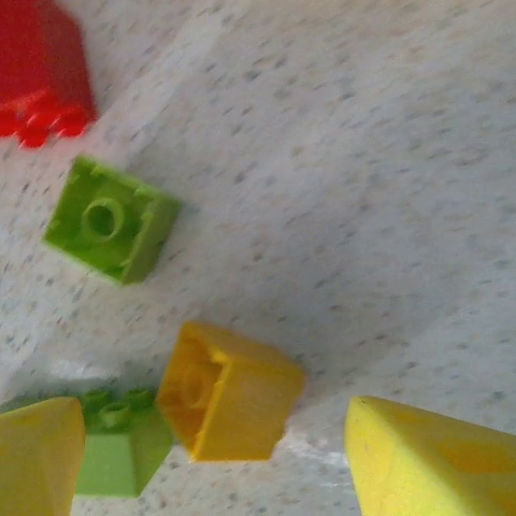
In a horizontally flipped copy of this photo, is the orange-yellow brick @ (229, 392) to the left or right of the green brick @ (120, 441)?
left
Which vertical rule-of-thirds line is the green brick @ (120, 441) farther from: left or right?
right
